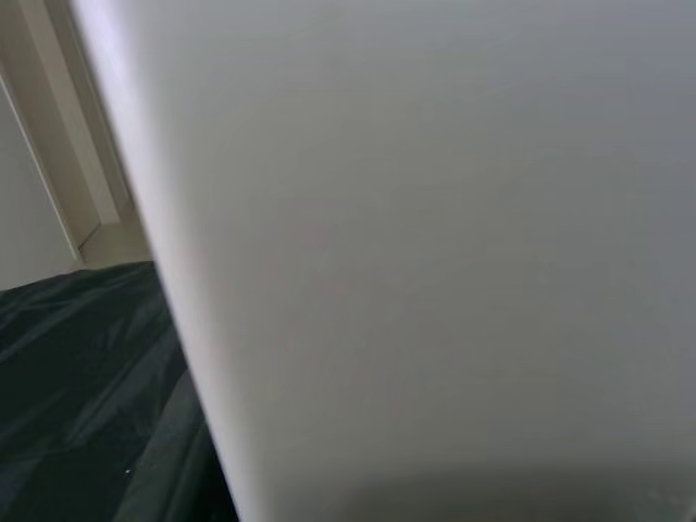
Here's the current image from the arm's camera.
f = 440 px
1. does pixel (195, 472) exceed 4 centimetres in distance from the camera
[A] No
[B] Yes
B
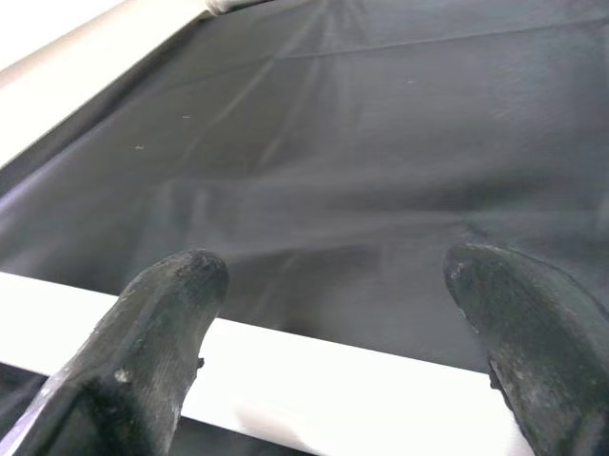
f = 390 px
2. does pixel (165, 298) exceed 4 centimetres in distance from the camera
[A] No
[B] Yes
B
